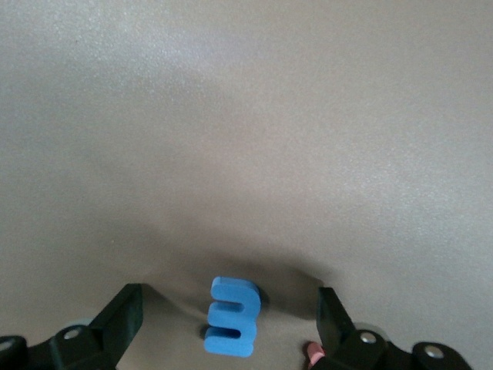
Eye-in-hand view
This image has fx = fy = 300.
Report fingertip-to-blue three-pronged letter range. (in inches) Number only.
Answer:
1
